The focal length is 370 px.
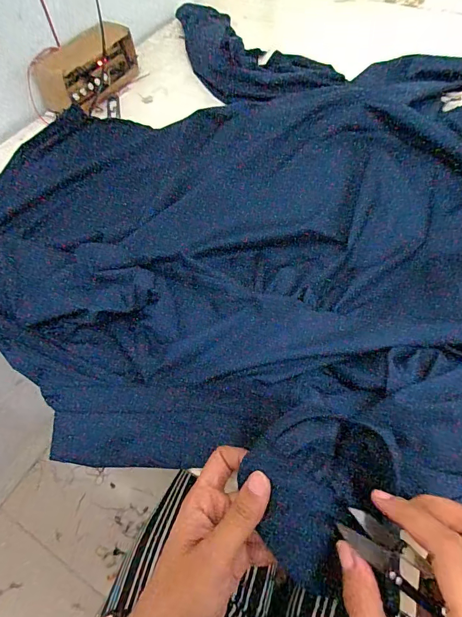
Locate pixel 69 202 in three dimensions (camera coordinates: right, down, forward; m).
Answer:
(-0.208, -0.137, 0.482)

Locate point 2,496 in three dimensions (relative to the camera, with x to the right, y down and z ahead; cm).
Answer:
(-61.1, 50.1, 99.9)

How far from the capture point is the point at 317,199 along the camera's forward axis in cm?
45.6

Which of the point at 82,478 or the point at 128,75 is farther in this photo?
the point at 82,478

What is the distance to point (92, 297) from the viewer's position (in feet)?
1.354

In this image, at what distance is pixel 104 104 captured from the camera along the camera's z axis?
66.5cm

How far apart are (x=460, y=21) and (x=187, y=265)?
795mm

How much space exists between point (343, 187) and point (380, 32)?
56.7 cm

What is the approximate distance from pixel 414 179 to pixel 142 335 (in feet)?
1.204

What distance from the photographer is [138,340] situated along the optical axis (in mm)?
403

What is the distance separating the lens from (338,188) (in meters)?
0.451

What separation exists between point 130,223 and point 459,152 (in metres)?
0.400

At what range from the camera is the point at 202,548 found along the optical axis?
238 millimetres

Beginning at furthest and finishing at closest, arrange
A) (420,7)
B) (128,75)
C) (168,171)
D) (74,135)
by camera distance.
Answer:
(420,7) > (128,75) > (74,135) > (168,171)

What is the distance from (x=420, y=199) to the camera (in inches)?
17.32

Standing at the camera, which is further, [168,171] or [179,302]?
[168,171]

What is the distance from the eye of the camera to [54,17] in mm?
617

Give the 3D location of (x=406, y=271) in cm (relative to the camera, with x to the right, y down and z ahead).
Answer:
(19.3, -4.1, 41.0)

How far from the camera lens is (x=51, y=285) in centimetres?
41.2

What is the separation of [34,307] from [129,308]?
0.100m

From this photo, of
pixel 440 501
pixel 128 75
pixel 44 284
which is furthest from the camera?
pixel 128 75

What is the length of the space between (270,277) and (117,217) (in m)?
0.200

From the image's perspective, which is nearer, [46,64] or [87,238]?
[87,238]
